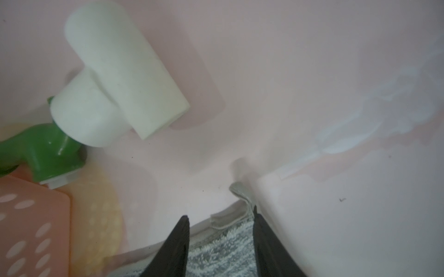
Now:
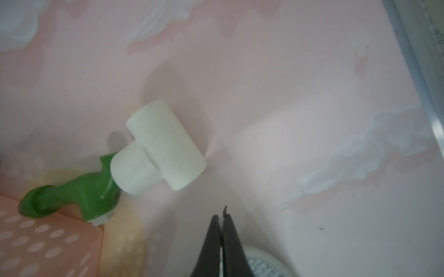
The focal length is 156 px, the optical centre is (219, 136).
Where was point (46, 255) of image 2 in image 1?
out of view
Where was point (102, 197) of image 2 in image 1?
[58, 154]
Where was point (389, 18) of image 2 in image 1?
out of view
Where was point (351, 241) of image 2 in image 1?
[379, 217]
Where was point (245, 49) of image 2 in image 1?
out of view
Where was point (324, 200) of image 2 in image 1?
[348, 162]
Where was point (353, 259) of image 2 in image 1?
[379, 239]
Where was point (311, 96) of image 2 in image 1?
[341, 10]
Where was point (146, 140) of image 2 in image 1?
[92, 57]
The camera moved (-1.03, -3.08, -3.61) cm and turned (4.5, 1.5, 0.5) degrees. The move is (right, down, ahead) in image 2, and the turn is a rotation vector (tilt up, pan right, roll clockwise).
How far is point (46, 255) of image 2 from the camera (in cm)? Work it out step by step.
In image 1: out of view, so can't triangulate
Depth ≈ 12.5 cm
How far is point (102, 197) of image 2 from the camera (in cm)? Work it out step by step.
In image 1: (58, 154)
Lens distortion: small
Corrected for the turn = (58, 154) rotated by (-4.5, -1.5, -0.5) degrees = (47, 169)
Shift in x = 47 − 102 = -55 px
Pixels from centre = 47 − 219 = -172 px
Depth = (focal length × move right − pixels from centre × move ahead) / shift = (156 × (-1.03) − (-172) × (-3.61)) / (-55) = (-160.68 − 620.92) / (-55) = -781.6 / (-55) = 14.2 cm
